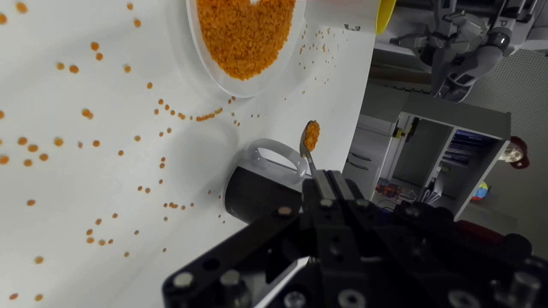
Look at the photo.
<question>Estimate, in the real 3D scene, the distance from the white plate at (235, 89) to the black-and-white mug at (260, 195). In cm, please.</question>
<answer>12.1cm</answer>
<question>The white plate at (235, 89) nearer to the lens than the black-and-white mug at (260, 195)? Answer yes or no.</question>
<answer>yes</answer>
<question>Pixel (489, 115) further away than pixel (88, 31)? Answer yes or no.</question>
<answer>yes</answer>
